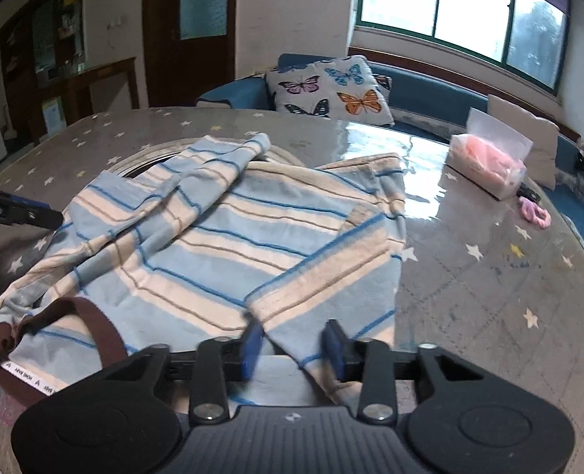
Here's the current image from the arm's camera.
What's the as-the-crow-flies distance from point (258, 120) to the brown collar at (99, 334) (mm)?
roughly 467 millimeters
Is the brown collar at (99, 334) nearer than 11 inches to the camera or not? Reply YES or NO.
YES
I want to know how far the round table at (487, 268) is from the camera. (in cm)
roughly 24.1 centimeters
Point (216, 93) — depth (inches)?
roughly 49.2 inches
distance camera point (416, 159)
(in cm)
roughly 42.4 centimeters
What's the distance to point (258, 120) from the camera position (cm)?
roughly 51.7 centimeters
